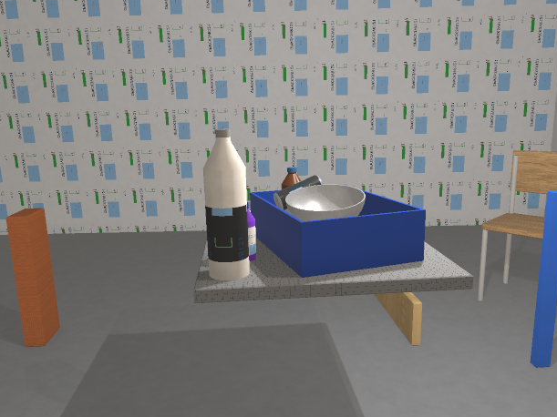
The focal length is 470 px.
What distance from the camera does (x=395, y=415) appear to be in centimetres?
176.3

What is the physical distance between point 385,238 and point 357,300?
1.871 meters

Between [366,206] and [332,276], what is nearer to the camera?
[332,276]

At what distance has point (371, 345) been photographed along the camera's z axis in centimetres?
228.9

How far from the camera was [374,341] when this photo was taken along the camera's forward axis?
2.324m

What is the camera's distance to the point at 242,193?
0.975 meters

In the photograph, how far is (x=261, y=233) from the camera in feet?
4.170

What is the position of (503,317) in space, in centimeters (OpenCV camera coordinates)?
(121.7, 58.9, 256.2)

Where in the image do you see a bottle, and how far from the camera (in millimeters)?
[226,210], 963 millimeters

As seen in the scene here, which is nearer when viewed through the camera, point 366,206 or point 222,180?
point 222,180

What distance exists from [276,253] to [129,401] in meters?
1.148

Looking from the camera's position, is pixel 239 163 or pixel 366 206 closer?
pixel 239 163

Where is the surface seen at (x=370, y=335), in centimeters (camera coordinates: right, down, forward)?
(46.5, 64.2, 239.1)

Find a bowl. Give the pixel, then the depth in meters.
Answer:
(325,201), 1.274 meters

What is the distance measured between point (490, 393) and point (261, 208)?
132.1 centimetres

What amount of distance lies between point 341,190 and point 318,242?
304mm

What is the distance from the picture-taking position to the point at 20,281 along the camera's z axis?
2.278m

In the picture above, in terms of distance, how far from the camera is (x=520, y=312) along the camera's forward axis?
2.613m

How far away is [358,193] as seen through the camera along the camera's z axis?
1216 mm
